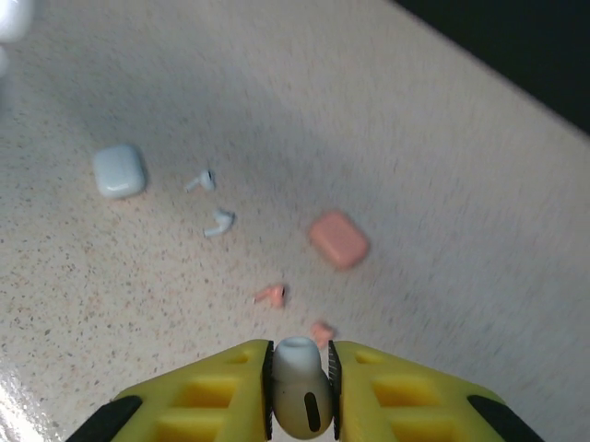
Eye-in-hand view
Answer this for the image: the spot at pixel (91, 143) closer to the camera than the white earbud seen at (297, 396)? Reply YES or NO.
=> NO
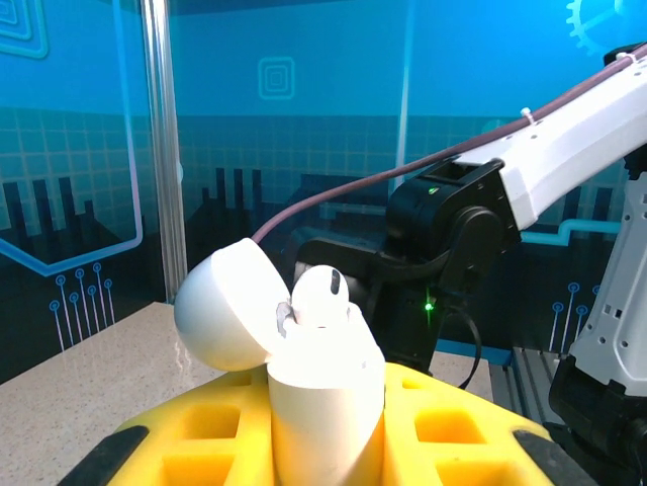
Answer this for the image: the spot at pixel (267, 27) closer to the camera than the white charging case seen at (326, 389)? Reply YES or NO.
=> NO
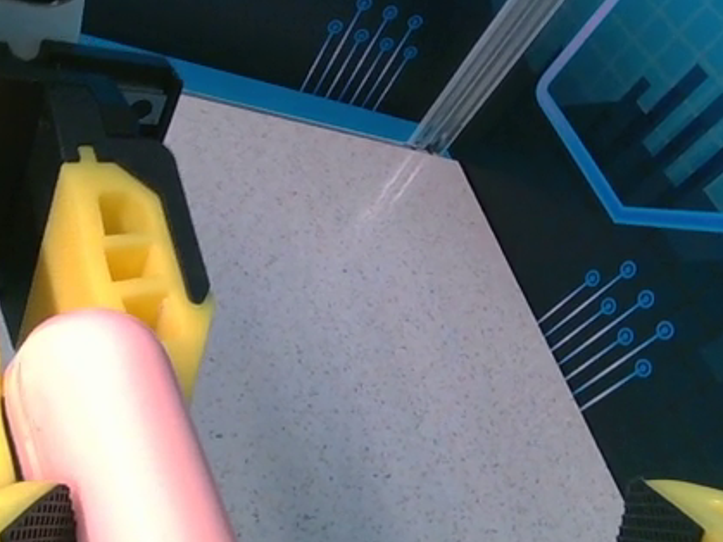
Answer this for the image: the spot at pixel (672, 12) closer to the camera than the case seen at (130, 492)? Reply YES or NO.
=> NO
